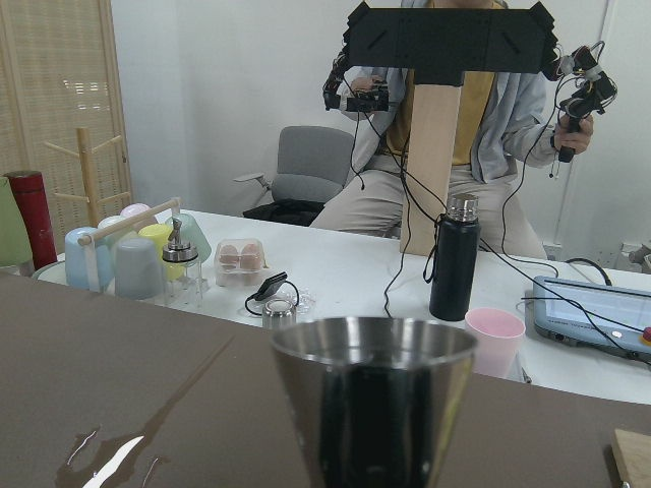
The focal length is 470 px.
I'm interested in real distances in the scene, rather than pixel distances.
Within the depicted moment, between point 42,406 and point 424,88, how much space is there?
90.4 centimetres

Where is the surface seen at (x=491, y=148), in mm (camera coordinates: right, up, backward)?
(506, 299, -1445)

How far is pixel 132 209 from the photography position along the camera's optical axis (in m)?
0.86

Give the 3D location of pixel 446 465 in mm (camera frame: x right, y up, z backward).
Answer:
(106, -193, -418)

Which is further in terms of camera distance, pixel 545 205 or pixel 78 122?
pixel 545 205

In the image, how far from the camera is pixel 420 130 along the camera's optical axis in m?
1.06

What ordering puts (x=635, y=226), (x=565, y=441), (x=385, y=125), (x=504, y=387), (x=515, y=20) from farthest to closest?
1. (x=635, y=226)
2. (x=385, y=125)
3. (x=515, y=20)
4. (x=504, y=387)
5. (x=565, y=441)

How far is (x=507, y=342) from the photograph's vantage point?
0.59m

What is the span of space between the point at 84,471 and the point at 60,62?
1.62 m

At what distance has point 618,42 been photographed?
6.520 ft

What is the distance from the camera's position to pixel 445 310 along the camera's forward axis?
857 mm

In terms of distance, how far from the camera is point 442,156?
3.508 ft

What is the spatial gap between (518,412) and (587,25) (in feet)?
6.85

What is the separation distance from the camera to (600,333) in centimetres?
77.7

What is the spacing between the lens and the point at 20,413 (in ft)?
1.51

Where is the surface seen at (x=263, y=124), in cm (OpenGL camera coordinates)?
(-33.3, 65.6, -254.0)

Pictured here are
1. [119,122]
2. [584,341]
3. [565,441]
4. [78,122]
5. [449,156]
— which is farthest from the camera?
[119,122]

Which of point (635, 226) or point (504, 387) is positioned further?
point (635, 226)

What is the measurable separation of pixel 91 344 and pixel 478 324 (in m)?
0.49

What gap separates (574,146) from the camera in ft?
3.81

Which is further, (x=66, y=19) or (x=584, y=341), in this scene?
(x=66, y=19)

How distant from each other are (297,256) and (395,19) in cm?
56.1

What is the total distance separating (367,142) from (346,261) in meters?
0.59
